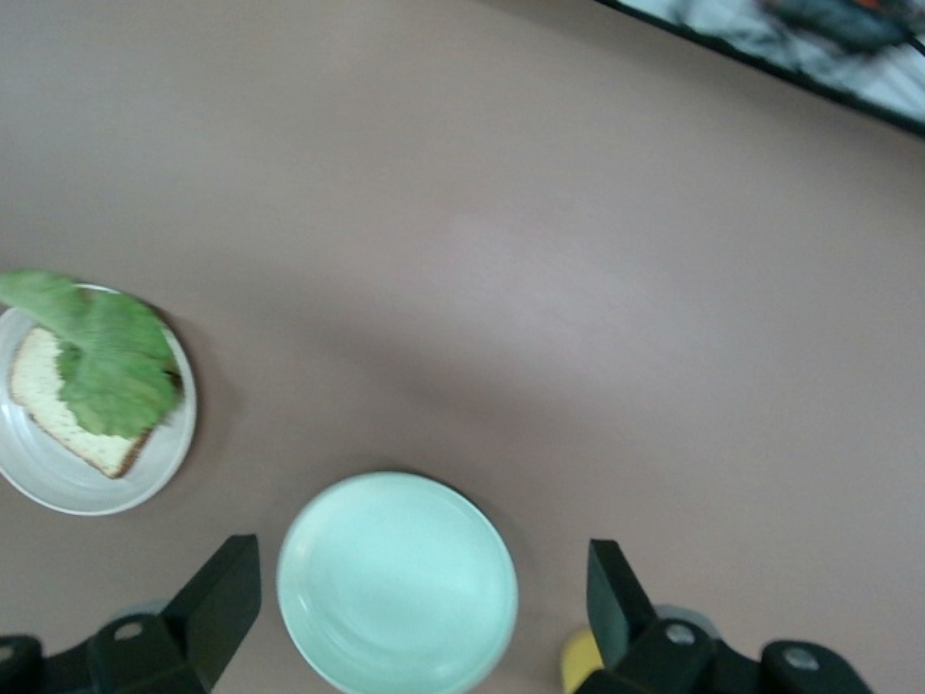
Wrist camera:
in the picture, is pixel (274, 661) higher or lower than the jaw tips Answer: In the picture, pixel (274, 661) appears lower than the jaw tips.
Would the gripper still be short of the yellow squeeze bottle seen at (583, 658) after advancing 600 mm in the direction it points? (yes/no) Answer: No
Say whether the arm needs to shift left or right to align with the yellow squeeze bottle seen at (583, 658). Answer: Right, that's it.
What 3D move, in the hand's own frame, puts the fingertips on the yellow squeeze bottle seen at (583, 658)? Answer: Move the gripper 110 mm to the right, 228 mm down and 269 mm forward.
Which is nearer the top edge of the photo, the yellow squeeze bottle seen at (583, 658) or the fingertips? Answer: The fingertips are closer to the top edge than the yellow squeeze bottle seen at (583, 658).
